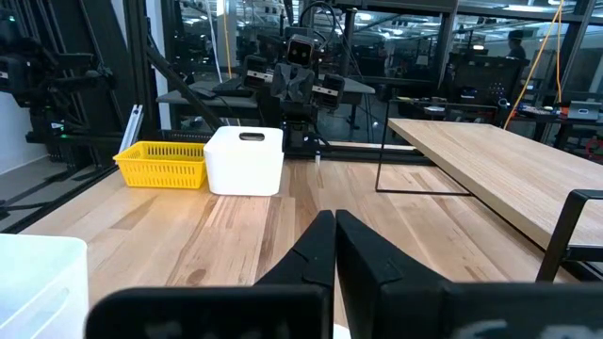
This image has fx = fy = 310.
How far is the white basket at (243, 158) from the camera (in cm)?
51.5
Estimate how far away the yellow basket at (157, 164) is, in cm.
54.1
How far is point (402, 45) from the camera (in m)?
3.529
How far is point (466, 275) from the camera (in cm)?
38.8
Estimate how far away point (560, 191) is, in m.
0.278
